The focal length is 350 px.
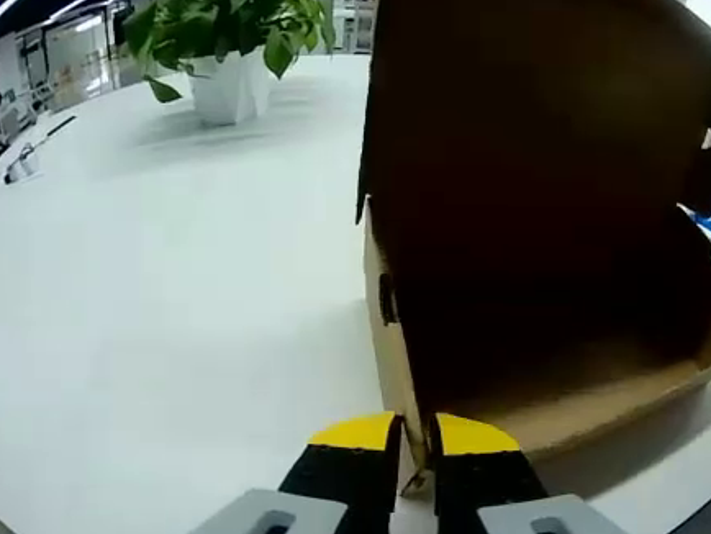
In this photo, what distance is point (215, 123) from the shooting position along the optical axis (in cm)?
52.4

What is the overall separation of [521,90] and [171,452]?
298 millimetres

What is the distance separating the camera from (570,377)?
0.189 metres

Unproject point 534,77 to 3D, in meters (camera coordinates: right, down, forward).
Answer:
(0.088, -0.098, 0.140)

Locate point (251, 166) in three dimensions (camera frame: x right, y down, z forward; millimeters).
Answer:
(-137, -126, 417)

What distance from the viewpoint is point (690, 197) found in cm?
17.4

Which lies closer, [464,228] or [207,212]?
[464,228]

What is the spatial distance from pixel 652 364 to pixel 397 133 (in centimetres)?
26.0

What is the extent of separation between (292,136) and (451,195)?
1.177 feet

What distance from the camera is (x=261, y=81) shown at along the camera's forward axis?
50.3 centimetres

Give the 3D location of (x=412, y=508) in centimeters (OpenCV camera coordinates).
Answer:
(2.5, 13.6, 15.8)

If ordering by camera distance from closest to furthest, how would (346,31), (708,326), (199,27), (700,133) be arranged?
1. (700,133)
2. (708,326)
3. (199,27)
4. (346,31)

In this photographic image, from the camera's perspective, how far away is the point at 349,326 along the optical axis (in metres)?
0.249

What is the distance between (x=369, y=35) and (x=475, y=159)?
298.8cm

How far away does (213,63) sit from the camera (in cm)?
41.7

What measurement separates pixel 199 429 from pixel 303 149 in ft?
1.191

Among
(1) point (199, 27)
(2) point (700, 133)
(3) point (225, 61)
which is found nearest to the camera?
(2) point (700, 133)

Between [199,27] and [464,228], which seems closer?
[464,228]

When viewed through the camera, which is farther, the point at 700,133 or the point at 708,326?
the point at 708,326

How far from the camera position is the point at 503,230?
20.5 centimetres

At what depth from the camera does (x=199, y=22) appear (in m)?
0.342

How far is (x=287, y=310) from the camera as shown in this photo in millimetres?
261

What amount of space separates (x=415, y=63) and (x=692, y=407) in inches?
12.99
